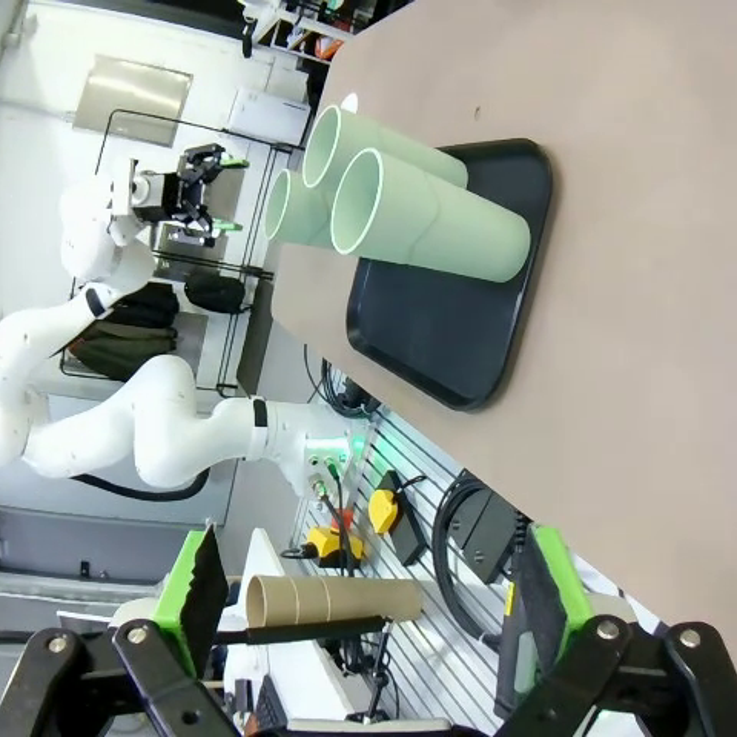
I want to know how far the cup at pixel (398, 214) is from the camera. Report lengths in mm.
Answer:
396 millimeters.
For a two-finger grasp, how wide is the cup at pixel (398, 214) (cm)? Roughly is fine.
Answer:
7 centimeters.
